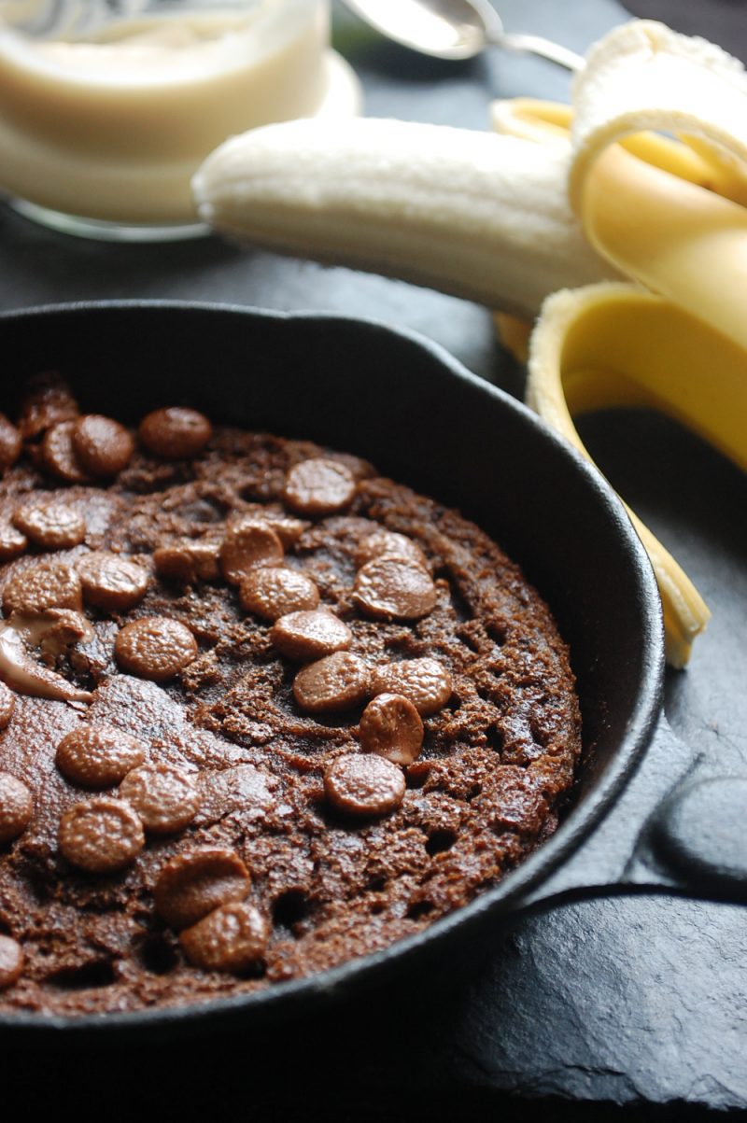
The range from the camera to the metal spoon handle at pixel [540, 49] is 44 centimetres.
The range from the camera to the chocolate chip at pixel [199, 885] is 27 centimetres.
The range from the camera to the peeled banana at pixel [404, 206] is 35 centimetres.
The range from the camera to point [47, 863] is 27 centimetres.
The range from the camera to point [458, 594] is 31 centimetres.
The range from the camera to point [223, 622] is 30 centimetres.
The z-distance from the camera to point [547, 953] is 29 centimetres.
